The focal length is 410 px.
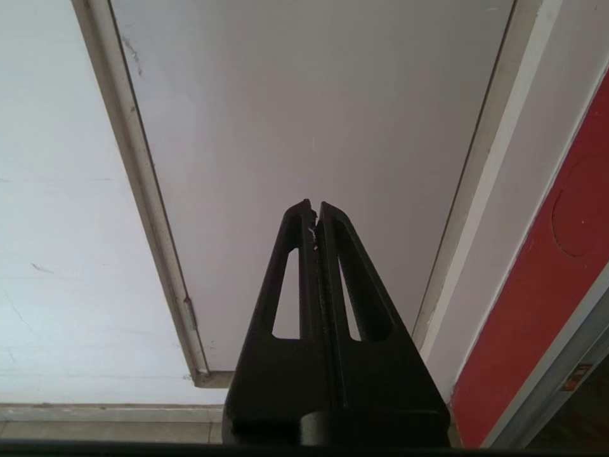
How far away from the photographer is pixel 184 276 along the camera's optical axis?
84.2 cm

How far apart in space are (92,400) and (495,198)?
1.144 m

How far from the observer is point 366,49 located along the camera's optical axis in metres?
0.560

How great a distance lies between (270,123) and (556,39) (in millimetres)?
381

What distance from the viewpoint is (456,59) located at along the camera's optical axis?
22.67 inches

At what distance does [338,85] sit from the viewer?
59.0cm

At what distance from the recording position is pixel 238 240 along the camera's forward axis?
777 millimetres

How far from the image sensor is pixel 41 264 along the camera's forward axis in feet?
2.513

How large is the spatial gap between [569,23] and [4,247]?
0.949 metres

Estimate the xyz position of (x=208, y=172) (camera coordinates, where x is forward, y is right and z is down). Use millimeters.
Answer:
(677, -161, -93)

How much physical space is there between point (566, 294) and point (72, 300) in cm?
90.0

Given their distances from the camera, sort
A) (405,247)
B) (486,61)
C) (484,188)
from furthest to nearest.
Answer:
(405,247) > (484,188) > (486,61)

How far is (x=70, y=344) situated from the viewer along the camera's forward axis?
945mm

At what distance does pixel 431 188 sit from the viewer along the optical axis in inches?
28.07

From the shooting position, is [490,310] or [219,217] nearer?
[219,217]

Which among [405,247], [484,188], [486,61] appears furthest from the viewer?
[405,247]

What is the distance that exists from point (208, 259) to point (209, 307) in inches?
6.06

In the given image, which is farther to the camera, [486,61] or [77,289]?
[77,289]

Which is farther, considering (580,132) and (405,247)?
(405,247)

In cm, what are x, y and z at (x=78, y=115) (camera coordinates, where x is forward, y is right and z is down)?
(57.1, -32.4, -16.3)

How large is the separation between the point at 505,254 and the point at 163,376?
84.5 centimetres

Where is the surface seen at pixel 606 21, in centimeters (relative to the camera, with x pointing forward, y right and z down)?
(51.7, 35.7, -24.6)

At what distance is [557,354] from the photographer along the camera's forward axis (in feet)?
2.154
